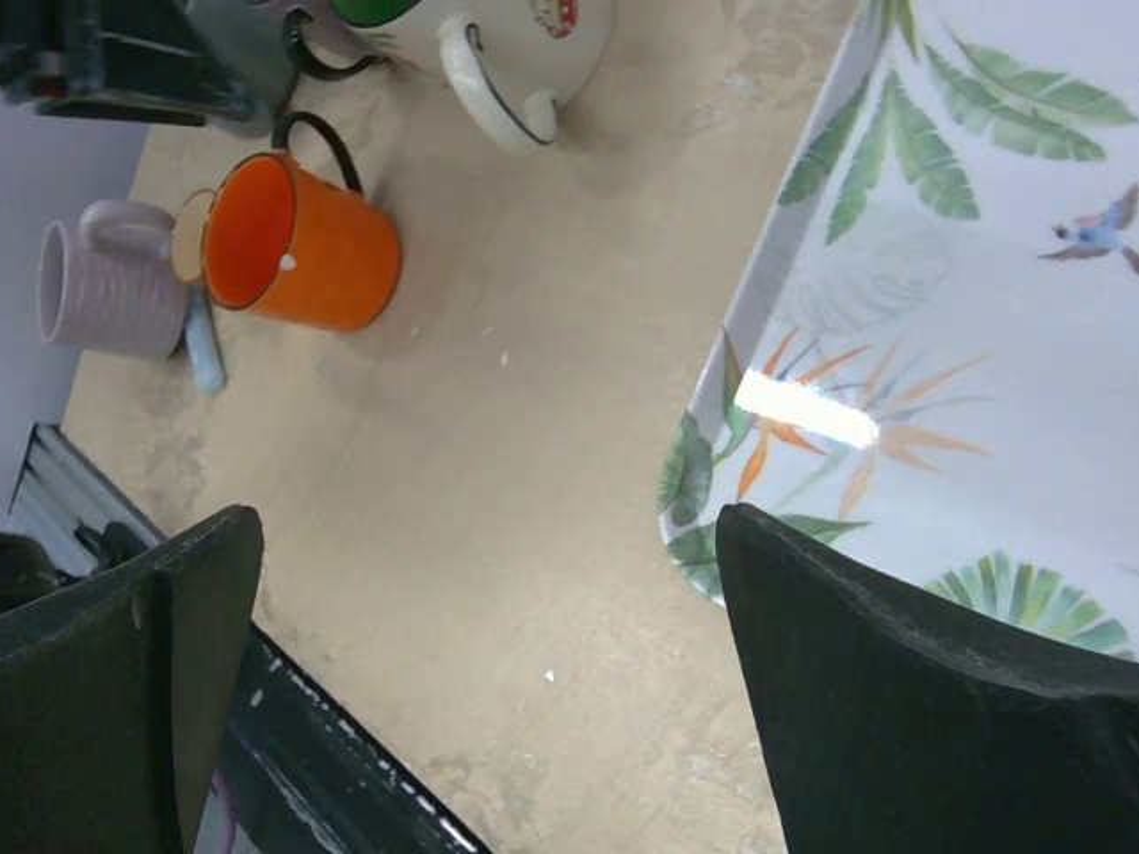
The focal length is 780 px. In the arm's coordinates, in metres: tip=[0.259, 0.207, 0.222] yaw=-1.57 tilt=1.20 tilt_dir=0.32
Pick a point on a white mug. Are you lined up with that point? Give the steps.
White mug: at (516, 48)
Where the gripper would land if lowered vertically: (813, 552)
Offset right in the image: about -0.099 m
Offset up in the image: about 0.236 m
Image right, in the arm's axes = (cos(yaw), sin(yaw)) = (cos(-1.57), sin(-1.57)) = (0.001, -1.000)
Image up, in the arm's axes = (-sin(yaw), cos(yaw)) = (1.000, 0.001)
Move = offset right * image right + offset up * image up = -0.099 * (0.001, -1.000) + 0.236 * (1.000, 0.001) = (0.236, 0.099) m
Goal = tip + move = (0.259, 0.207) + (0.236, 0.099) = (0.495, 0.306) m
Length of the move = sqrt(0.236^2 + 0.099^2) = 0.256 m
Lined up (within 0.02 m)? 0.256 >= 0.02, so no
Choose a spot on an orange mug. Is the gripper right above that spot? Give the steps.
Orange mug: at (258, 226)
Where the gripper would land if lowered vertically: (813, 552)
Offset right in the image: about -0.295 m
Offset up in the image: about 0.204 m
Image right, in the arm's axes = (cos(yaw), sin(yaw)) = (cos(-1.57), sin(-1.57)) = (0.001, -1.000)
Image up, in the arm's axes = (-sin(yaw), cos(yaw)) = (1.000, 0.001)
Move = offset right * image right + offset up * image up = -0.295 * (0.001, -1.000) + 0.204 * (1.000, 0.001) = (0.204, 0.295) m
Goal = tip + move = (0.259, 0.207) + (0.204, 0.295) = (0.463, 0.502) m
Length of the move = sqrt(0.204^2 + 0.295^2) = 0.359 m
Lined up (within 0.02 m)? 0.359 >= 0.02, so no
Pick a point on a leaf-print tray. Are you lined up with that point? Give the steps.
Leaf-print tray: at (961, 401)
Where the gripper would land if lowered vertically: (813, 552)
Offset right in the image: about 0.057 m
Offset up in the image: about 0.054 m
Image right, in the arm's axes = (cos(yaw), sin(yaw)) = (cos(-1.57), sin(-1.57)) = (0.001, -1.000)
Image up, in the arm's axes = (-sin(yaw), cos(yaw)) = (1.000, 0.001)
Move = offset right * image right + offset up * image up = 0.057 * (0.001, -1.000) + 0.054 * (1.000, 0.001) = (0.054, -0.057) m
Goal = tip + move = (0.259, 0.207) + (0.054, -0.057) = (0.313, 0.150) m
Length of the move = sqrt(0.054^2 + (-0.057)^2) = 0.079 m
Lined up (within 0.02 m)? 0.079 >= 0.02, so no
